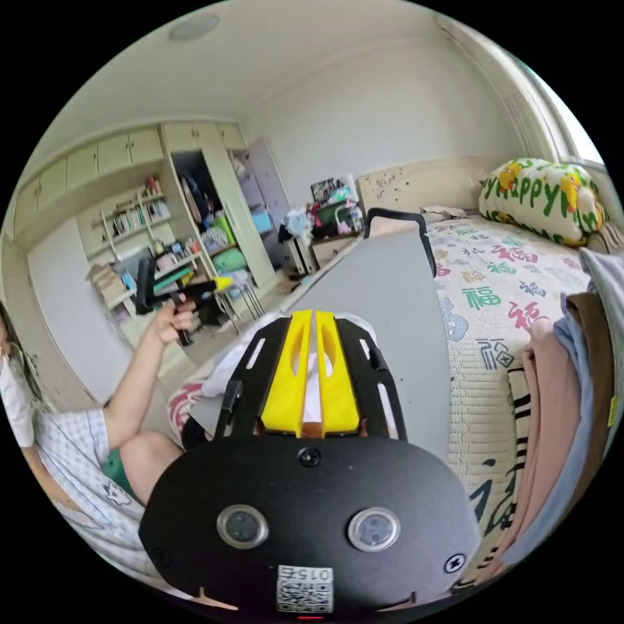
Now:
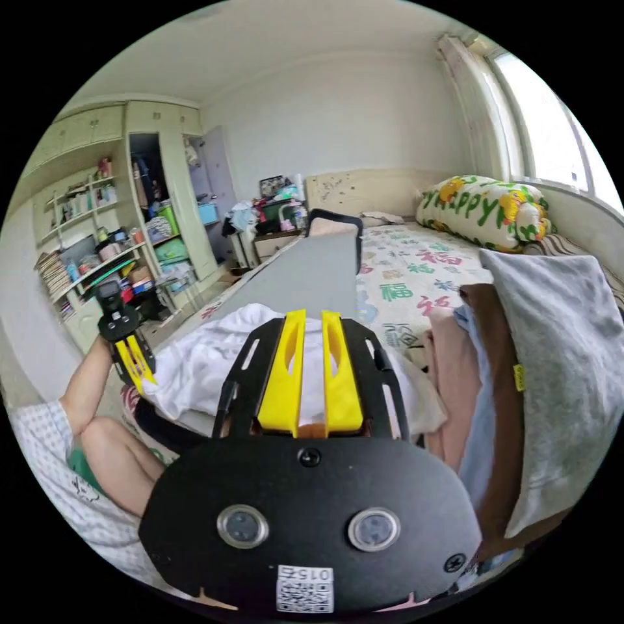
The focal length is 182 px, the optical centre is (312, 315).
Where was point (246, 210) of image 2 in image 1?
[301, 215]
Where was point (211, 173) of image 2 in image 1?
[261, 182]
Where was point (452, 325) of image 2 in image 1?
[554, 343]
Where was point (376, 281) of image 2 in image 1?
[457, 285]
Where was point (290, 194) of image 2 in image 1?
[344, 196]
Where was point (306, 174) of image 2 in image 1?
[357, 174]
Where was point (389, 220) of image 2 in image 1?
[451, 214]
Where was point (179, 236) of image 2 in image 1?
[236, 245]
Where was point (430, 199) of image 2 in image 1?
[491, 188]
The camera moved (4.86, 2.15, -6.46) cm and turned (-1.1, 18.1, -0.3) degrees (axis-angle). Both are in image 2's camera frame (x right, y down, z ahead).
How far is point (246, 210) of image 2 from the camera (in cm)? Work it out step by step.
Same point in image 1: (301, 215)
Lens distortion: too large to triangulate
Depth ~ 190.3 cm
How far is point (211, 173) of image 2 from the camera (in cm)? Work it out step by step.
Same point in image 1: (261, 182)
Lens distortion: too large to triangulate
Depth ~ 207.6 cm
